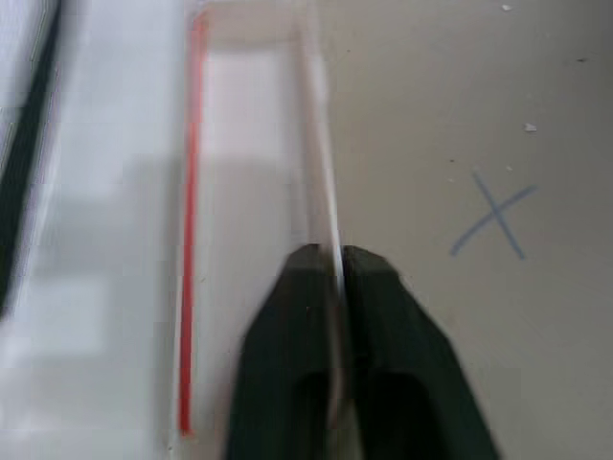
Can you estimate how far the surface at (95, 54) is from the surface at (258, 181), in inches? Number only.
3.3
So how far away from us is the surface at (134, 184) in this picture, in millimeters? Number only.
122
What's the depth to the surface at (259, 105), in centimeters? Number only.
13.0
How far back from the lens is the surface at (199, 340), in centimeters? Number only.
10.1
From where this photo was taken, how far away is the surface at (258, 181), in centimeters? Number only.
11.9
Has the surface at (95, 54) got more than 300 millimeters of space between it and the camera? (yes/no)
No.
